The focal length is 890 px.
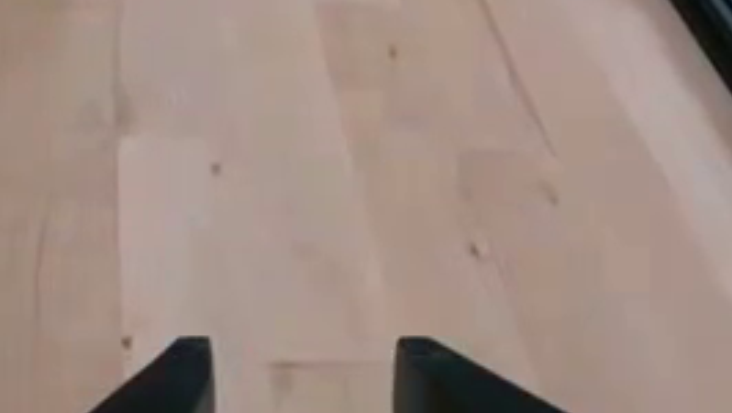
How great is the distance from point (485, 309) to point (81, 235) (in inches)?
5.69

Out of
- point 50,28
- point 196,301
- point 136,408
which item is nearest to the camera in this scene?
point 136,408

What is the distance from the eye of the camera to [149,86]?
1.148ft

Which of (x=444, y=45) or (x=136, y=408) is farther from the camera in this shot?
(x=444, y=45)

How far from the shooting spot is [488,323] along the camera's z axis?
32.3 centimetres

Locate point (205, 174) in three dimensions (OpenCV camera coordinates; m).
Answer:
(-0.061, -0.012, 0.328)

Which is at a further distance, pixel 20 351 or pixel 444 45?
pixel 444 45

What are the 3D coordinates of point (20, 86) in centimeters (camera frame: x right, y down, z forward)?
(-13.4, -4.7, 32.8)

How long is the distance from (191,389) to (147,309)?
0.666ft

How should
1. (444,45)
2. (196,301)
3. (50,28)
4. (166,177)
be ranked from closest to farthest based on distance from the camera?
(196,301) → (166,177) → (50,28) → (444,45)

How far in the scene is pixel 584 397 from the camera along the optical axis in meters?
0.315

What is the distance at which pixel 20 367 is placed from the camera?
253 mm

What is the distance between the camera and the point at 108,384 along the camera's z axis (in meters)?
0.260

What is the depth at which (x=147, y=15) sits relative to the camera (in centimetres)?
37.8

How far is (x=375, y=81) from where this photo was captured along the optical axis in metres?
0.393

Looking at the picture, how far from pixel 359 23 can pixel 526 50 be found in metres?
0.083

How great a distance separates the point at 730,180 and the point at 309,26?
7.76 inches

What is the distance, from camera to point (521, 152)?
0.391m

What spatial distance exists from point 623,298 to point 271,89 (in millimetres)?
159

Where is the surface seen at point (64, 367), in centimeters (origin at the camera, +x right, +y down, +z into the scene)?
(-9.2, 4.9, 25.8)

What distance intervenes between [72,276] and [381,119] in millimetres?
152

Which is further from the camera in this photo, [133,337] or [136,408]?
[133,337]

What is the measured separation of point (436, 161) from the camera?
0.371 m
